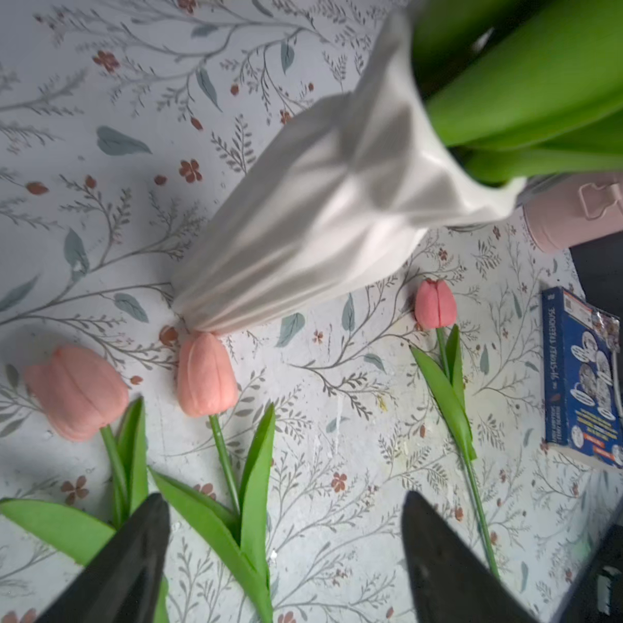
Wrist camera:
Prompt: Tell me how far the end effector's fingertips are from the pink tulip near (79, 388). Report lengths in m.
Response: 0.114 m

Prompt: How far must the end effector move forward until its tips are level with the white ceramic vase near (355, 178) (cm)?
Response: 2.9 cm

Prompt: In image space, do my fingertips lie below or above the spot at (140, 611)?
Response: above

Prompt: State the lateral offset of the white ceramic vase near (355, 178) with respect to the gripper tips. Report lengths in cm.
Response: right 1.8 cm

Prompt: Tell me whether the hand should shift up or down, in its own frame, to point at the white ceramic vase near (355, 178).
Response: up

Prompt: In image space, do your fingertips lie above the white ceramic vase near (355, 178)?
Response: no

